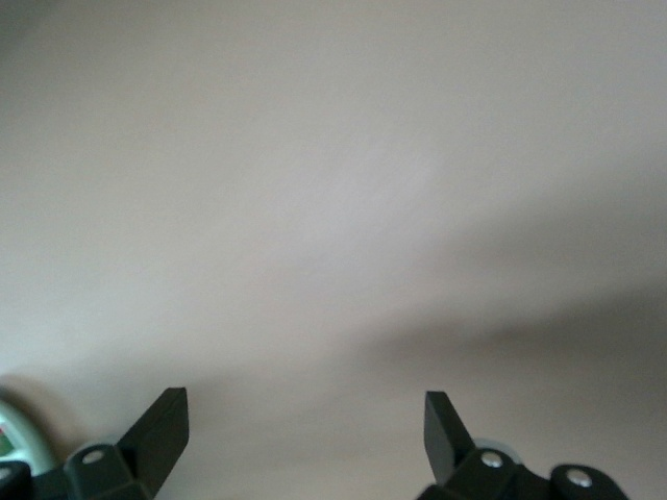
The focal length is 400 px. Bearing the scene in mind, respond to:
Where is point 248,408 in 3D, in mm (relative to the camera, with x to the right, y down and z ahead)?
(-67, 120, 307)

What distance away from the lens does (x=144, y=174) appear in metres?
0.315

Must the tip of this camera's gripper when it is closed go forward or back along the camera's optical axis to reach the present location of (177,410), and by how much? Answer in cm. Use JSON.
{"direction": "back", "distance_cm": 2.2}

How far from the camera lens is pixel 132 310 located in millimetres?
336

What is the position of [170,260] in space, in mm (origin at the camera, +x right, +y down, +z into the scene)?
(-130, 7, 316)

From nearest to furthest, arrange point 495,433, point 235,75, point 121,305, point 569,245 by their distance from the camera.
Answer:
1. point 569,245
2. point 495,433
3. point 235,75
4. point 121,305

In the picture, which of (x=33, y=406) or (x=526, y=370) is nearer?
(x=526, y=370)

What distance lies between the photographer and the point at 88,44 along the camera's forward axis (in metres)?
0.319

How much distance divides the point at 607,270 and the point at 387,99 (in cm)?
15.8

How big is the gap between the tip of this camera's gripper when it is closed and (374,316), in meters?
0.109

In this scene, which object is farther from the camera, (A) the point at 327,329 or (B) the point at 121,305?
(B) the point at 121,305

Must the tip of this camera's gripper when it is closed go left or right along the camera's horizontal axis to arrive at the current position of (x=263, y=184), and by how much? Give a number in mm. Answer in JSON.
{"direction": "left", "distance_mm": 40}

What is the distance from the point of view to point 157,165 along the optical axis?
31.0 cm

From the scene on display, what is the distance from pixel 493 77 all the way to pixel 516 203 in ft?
0.237

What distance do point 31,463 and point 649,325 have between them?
48.1 cm

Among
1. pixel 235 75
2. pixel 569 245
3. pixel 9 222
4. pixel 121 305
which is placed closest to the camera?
pixel 569 245

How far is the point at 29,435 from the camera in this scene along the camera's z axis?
361 mm

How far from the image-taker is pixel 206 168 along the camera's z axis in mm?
295

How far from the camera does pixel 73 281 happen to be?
35.6 cm

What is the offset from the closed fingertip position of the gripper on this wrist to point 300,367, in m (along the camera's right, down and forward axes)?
(-0.015, 0.023, 0.124)

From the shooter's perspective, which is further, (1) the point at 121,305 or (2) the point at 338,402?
(1) the point at 121,305

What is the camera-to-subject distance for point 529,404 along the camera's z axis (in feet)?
0.784

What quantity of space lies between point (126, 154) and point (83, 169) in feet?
0.162

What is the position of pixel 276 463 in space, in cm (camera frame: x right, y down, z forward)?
(-4.5, 16.1, 30.4)

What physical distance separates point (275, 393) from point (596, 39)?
29.5 cm

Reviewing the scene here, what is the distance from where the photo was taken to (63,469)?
10.3cm

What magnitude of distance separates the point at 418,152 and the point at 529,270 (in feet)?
0.311
